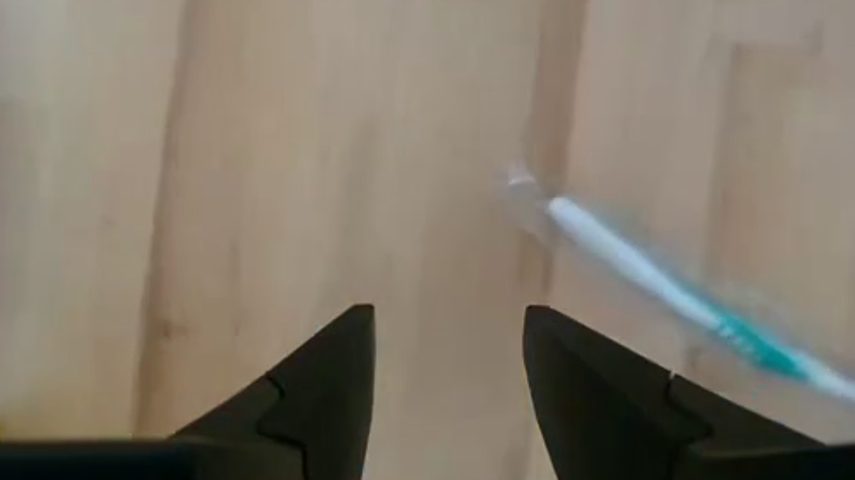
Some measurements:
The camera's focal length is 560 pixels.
How far does the hand need to go straight ahead to be even with the toothbrush at [746, 337]?
Around 5.4 centimetres
What lateral offset do the fingertips have to make up to be aligned with the toothbrush at [746, 337]?
9.5 centimetres right
To get the toothbrush at [746, 337] straight ahead of the gripper, up or down in its camera view?
Down
